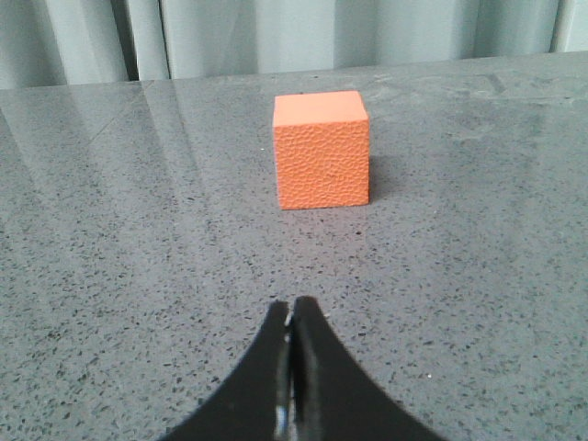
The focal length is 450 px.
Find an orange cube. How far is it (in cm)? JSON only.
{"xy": [322, 149], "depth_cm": 28.0}
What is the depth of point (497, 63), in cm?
58.4
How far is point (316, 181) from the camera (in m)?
0.29
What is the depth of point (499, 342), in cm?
19.3
